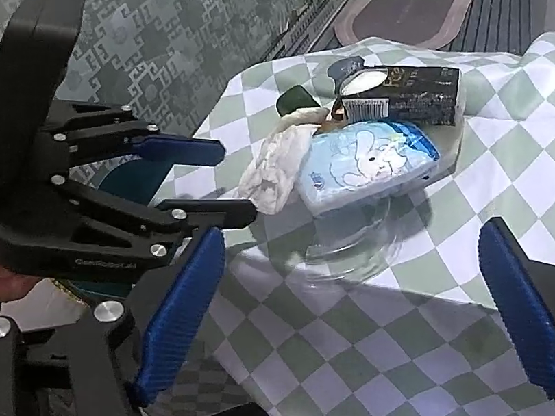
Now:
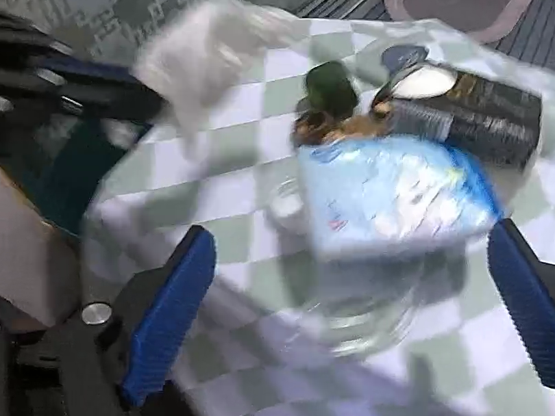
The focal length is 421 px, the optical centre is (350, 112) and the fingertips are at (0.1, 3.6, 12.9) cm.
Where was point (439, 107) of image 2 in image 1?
[377, 94]
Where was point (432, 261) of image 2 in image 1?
[399, 203]
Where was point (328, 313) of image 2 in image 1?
[332, 258]
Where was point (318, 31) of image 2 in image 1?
[279, 69]
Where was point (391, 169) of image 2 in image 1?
[350, 144]
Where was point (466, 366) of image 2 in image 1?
[446, 274]
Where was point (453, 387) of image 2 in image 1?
[439, 288]
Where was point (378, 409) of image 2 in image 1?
[393, 331]
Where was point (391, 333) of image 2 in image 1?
[383, 261]
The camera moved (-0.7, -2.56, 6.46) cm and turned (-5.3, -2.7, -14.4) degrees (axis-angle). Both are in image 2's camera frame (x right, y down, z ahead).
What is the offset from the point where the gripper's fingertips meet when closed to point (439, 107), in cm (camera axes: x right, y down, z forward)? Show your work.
Same point in image 1: (377, 94)
Lens distortion: small
With the camera's turn undone = (377, 94) rotated by (5.3, 2.7, 14.4) degrees = (406, 65)
Shift in y = 65 − 107 = -42 px
Pixels from centre = 65 − 112 = -47 px
Depth = (focal length × move down − pixels from centre × move ahead) ÷ shift = (421 × (-2.56) − (-47) × 6.46) ÷ (-42) = (-1077.76 − (-303.62)) ÷ (-42) = -774.14 ÷ (-42) = 18.4 cm
Right of the camera = (x − centre x) × depth ÷ focal length = (439 − 350) × 18.4 ÷ 421 = 3.9 cm
Down from the camera = (y − centre y) × depth ÷ focal length = (107 − 112) × 18.4 ÷ 421 = -0.2 cm
Offset = (right, down, depth) − fingertips = (3.9, -0.2, 18.4) − (0.1, 3.6, 12.9) = (3.8, -3.8, 5.5) cm
Between the fingers? no
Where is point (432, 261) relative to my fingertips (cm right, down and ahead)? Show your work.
Same point in image 1: (399, 203)
Lens distortion: too large to triangulate
Depth by eye ≈ 17.7 cm
Right of the camera ≈ 3.7 cm
Down from the camera ≈ 6.6 cm
Offset = (right, down, depth) − fingertips = (3.7, 6.6, 17.7) − (0.1, 3.6, 12.9) = (3.6, 3.0, 4.8) cm
Between the fingers? no
